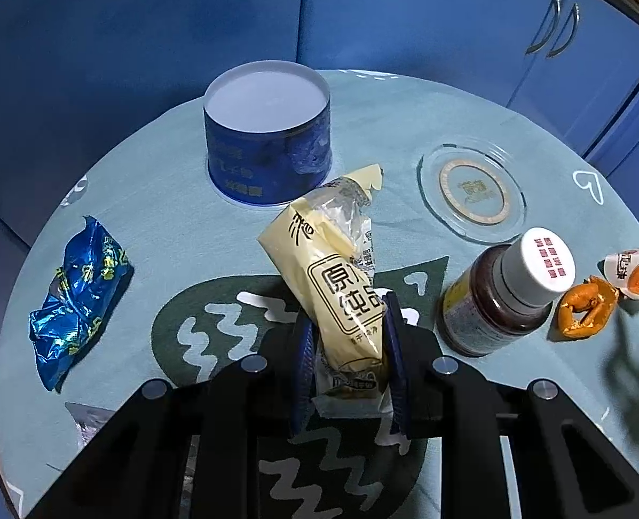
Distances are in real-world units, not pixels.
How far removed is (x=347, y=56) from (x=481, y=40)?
0.181 metres

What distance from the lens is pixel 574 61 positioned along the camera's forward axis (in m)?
0.371

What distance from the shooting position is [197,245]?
173 millimetres

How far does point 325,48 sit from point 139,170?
19.1 cm

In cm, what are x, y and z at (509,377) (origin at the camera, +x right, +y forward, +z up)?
(10.0, 14.9, -6.7)

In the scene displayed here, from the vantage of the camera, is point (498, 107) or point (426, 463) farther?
point (498, 107)

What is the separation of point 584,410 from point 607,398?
26mm

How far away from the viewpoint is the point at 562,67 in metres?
0.378

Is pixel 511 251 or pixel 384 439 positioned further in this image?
pixel 384 439

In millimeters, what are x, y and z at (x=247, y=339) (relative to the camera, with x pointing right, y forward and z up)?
(-35, 153, -39)

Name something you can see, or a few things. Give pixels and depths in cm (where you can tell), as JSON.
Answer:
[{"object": "crumpled blue foil wrapper", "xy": [78, 298], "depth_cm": 13.1}, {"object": "white cap", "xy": [509, 291], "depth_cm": 11.3}, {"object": "glass saucer", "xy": [473, 196]}, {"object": "cream-yellow snack wrapper", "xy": [334, 267], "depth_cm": 9.8}, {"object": "round table", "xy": [189, 225], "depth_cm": 17.8}, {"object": "blue tub", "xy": [268, 140], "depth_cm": 14.8}]

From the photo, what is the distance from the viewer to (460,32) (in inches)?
10.79

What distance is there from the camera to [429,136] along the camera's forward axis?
0.227 m

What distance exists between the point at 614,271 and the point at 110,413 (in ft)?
1.096

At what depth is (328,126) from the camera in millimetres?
172

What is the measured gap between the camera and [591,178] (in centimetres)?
23.2

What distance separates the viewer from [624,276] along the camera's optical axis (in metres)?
0.167

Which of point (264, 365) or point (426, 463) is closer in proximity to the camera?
point (264, 365)
